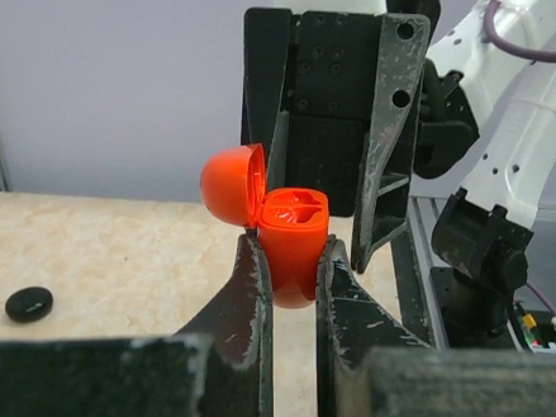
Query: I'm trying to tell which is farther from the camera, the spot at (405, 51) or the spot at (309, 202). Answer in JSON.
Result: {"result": "spot at (405, 51)"}
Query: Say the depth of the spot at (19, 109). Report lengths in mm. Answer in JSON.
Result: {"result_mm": 844}
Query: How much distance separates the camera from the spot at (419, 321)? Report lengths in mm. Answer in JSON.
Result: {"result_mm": 567}
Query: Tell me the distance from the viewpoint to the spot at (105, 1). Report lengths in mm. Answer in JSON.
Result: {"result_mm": 740}
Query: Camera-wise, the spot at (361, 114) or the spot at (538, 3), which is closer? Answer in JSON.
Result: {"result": "spot at (361, 114)"}
